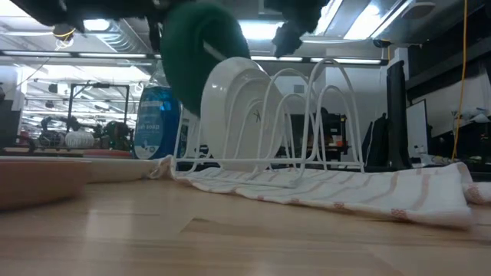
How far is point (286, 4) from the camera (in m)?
0.481
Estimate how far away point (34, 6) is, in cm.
38.9
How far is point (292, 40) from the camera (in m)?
0.430
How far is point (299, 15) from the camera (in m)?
0.437
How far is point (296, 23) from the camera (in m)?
0.432
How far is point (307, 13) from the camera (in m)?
0.432
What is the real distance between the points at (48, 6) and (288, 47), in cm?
40.8
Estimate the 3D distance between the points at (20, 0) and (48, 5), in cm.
3.5
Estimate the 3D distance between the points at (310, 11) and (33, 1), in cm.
44.1
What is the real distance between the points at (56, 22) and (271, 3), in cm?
38.8
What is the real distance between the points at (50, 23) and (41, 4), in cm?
4.5
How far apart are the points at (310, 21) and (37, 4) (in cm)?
44.0
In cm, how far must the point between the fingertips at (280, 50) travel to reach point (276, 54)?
1.9
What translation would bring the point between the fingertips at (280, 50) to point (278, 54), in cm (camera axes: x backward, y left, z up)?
-1.9, 0.0, 0.1
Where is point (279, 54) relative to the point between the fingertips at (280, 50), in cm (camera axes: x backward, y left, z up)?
-2.0, -0.1, 0.1
